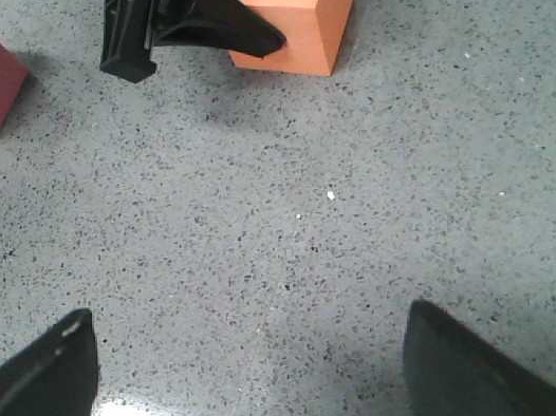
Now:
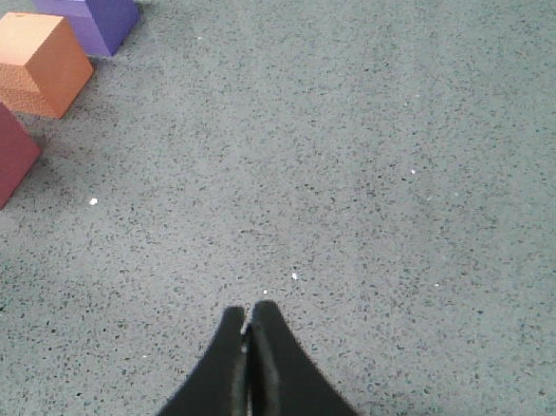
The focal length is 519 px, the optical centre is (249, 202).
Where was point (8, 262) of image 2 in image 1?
[11, 201]
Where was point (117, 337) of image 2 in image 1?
[139, 276]
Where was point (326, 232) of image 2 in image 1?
[364, 140]
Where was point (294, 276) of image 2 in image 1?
[330, 195]
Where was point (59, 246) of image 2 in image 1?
[63, 179]
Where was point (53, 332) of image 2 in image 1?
[69, 275]
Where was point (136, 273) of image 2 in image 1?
[151, 204]
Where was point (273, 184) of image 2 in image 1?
[297, 86]
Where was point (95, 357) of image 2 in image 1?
[118, 300]
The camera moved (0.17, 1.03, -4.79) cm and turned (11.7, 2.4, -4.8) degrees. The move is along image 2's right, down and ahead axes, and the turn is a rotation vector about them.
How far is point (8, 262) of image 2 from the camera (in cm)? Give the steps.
Match in image 1: (11, 201)
Lens distortion: small
Corrected for the turn = (11, 201) rotated by (-11.7, -2.4, 4.8) degrees = (-24, 288)
Parallax in x = -24 - 8 = -32 px
Pixels from centre = -24 - 249 = -273 px
Depth = (focal length * move right - pixels from centre * move ahead) / parallax = (519 * 0.17 - (-273) * (-4.79)) / (-32) = (88.23 - 1307.67) / (-32) = -1219.44 / (-32) = 38.1 cm
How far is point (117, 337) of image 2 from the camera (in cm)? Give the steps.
Match in image 1: (139, 276)
Lens distortion: small
Corrected for the turn = (139, 276) rotated by (-11.7, -2.4, 4.8) degrees = (99, 379)
Parallax in y = 379 - 337 = 42 px
Pixels from centre = 379 - 202 = 177 px
Depth = (focal length * move down - pixels from centre * move ahead) / parallax = (519 * 1.03 - 177 * (-4.79)) / 42 = (534.57 - (-847.83)) / 42 = 1382.4 / 42 = 32.9 cm
